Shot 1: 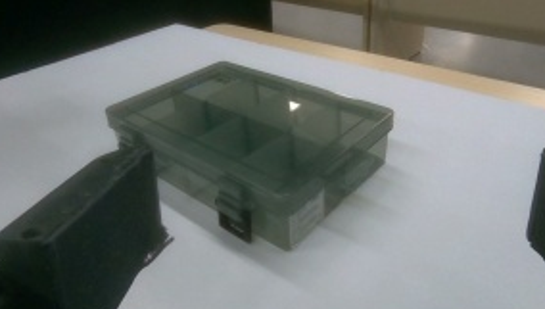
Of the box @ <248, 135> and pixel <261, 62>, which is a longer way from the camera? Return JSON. {"answer": "pixel <261, 62>"}
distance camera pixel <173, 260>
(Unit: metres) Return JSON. {"answer_m": 0.269}
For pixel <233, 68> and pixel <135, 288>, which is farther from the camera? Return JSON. {"answer": "pixel <233, 68>"}
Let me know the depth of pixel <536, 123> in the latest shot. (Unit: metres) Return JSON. {"answer_m": 0.368}
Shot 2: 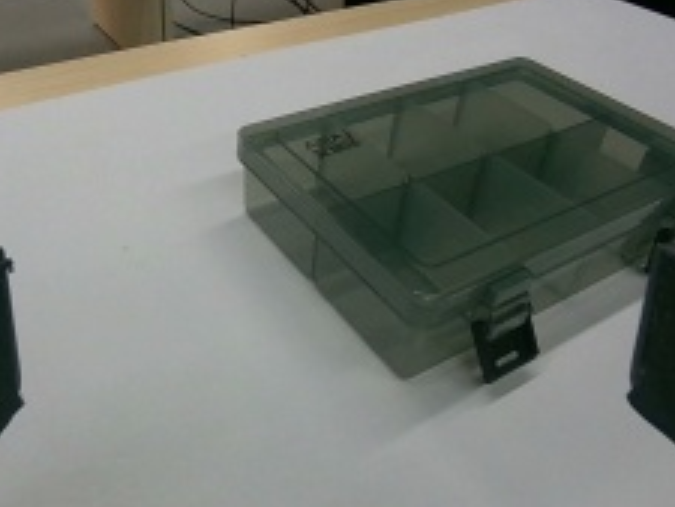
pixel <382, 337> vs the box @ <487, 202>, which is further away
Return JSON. {"answer": "box @ <487, 202>"}
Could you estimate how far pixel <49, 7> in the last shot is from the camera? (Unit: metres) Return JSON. {"answer_m": 2.219}
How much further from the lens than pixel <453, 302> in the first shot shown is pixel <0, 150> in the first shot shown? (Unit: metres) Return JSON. {"answer_m": 0.173}
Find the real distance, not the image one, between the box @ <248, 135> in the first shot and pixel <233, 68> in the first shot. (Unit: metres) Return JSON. {"answer_m": 0.112}
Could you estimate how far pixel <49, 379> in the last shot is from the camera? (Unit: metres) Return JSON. {"answer_m": 0.233}
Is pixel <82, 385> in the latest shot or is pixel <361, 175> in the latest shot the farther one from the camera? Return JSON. {"answer": "pixel <361, 175> in the latest shot"}
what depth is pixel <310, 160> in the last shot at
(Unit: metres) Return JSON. {"answer_m": 0.315}
